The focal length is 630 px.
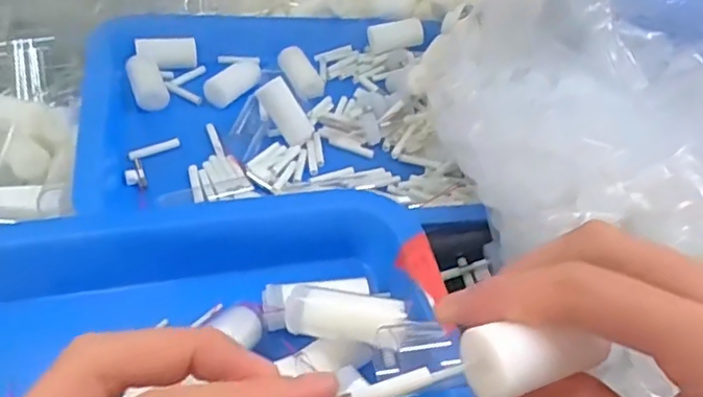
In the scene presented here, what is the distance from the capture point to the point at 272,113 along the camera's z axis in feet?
1.304

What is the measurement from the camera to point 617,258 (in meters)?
0.177

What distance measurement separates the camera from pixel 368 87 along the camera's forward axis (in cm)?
45.9

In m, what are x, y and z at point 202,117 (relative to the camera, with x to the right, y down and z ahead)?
(-0.096, -0.052, 0.413)

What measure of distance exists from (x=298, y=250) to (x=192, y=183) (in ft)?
0.278

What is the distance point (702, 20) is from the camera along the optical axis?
39.5 cm

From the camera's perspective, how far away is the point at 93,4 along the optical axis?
0.462 meters

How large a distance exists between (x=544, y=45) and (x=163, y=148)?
0.820ft

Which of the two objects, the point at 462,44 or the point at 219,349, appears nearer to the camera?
the point at 219,349

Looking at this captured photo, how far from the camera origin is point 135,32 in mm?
445

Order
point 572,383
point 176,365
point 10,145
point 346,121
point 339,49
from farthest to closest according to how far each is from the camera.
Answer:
point 339,49 → point 346,121 → point 10,145 → point 572,383 → point 176,365

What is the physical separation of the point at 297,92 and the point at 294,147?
55 mm

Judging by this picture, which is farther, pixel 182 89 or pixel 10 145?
pixel 182 89

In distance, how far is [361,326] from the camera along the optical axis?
266 mm

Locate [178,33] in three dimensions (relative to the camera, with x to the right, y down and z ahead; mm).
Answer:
(-124, -118, 459)

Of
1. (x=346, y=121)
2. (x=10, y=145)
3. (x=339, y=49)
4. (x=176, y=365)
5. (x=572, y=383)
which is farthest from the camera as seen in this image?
(x=339, y=49)

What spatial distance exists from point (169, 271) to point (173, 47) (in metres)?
0.195

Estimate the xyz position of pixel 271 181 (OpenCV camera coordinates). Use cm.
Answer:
(-4.6, -1.0, 37.1)

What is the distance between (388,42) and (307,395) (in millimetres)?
375

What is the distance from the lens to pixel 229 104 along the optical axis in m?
0.422

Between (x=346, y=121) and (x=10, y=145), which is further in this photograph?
(x=346, y=121)

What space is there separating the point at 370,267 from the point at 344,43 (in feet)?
0.778

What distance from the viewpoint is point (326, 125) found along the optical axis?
421 mm
